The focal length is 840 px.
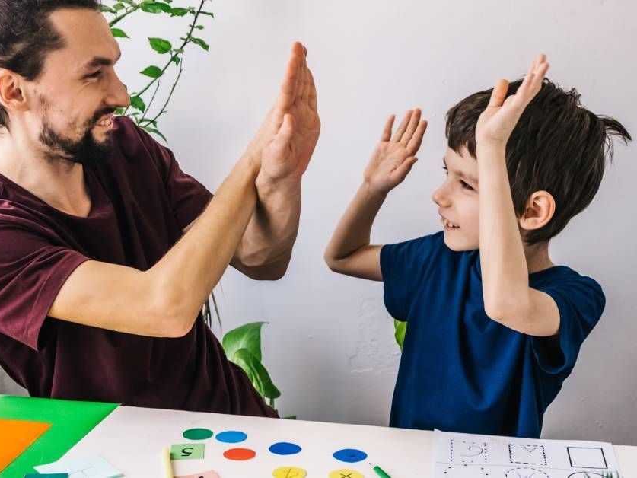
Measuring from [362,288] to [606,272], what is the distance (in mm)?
577

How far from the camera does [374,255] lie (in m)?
1.51

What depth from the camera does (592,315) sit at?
1.26 metres

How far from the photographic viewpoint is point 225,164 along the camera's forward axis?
210 cm

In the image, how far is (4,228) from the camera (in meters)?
1.19

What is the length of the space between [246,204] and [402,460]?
449 mm

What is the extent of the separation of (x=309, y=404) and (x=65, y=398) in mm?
1073

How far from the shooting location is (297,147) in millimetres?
1298

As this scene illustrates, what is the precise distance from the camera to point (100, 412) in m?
1.19

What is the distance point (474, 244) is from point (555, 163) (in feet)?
0.56

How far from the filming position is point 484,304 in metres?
1.25

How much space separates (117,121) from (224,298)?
30.5 inches

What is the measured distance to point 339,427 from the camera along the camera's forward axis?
115 centimetres

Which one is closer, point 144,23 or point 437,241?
point 437,241

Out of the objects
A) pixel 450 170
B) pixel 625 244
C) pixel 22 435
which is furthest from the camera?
pixel 625 244

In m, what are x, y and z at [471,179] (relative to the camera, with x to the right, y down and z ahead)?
(0.23, -0.09, 1.29)

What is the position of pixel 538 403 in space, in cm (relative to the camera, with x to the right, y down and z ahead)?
(34, 25, 131)

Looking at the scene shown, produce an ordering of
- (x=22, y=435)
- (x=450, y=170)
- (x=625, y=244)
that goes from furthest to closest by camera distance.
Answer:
(x=625, y=244)
(x=450, y=170)
(x=22, y=435)

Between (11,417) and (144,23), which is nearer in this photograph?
(11,417)

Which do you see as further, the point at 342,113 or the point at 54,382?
the point at 342,113

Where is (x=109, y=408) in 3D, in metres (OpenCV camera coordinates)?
(-0.30, 0.25, 1.21)

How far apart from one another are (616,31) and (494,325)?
893 mm

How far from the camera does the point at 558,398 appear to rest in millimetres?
2110
